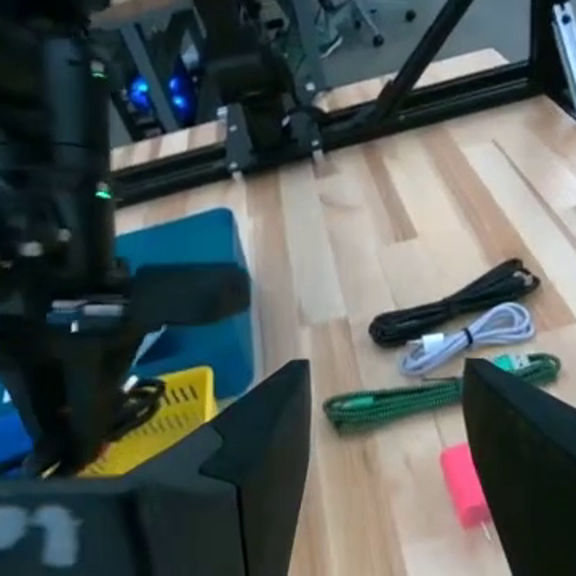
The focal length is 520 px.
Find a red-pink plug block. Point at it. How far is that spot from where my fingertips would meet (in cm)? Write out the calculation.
Where the fingertips would meet: pixel (392, 383), depth ≈ 11.0 cm
Red-pink plug block: pixel (456, 456), depth ≈ 31.6 cm
Forward = object depth − fingertip depth = 31.6 − 11.0 = 20.6 cm
Right of the fingertips ≈ 5.9 cm
Down from the fingertips ≈ 8.1 cm
Straight-line distance = √(forward² + right² + down²) = √(20.6² + 5.9² + 8.1²) = 22.9 cm
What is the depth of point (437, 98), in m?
0.705
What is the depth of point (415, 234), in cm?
53.2
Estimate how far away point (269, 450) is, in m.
0.070
